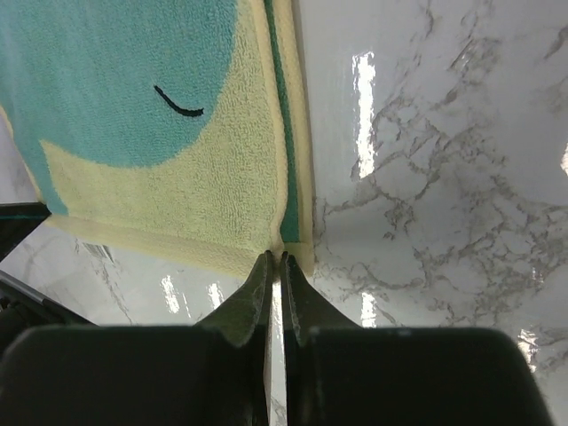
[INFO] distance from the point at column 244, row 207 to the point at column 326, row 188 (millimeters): 41
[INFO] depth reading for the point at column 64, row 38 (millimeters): 183
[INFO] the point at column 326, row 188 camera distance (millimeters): 137
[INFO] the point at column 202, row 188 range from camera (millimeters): 170
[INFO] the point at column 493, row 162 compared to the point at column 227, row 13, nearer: point at column 493, row 162
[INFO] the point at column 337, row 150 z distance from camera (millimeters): 128
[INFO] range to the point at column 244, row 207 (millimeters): 159
